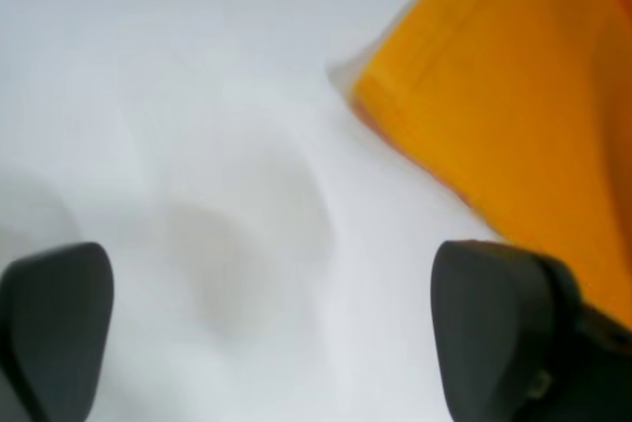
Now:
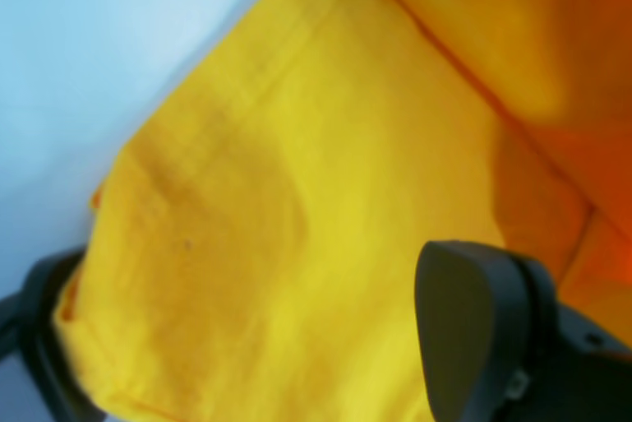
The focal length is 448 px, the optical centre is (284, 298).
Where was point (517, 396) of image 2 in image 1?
on the gripper
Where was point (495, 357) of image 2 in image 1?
on the gripper
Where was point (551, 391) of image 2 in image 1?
on the gripper
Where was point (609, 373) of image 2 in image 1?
on the gripper
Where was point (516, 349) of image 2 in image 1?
on the gripper
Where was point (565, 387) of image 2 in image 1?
on the gripper
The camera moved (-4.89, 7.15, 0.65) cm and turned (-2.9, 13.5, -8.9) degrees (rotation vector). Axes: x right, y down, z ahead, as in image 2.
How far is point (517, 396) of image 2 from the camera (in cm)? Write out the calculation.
Match in image 1: it moves with the camera, so can't triangulate
Depth by eye ≈ 7.9 cm
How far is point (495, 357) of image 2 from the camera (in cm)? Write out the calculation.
Match in image 1: it moves with the camera, so can't triangulate
Depth by eye ≈ 7.5 cm
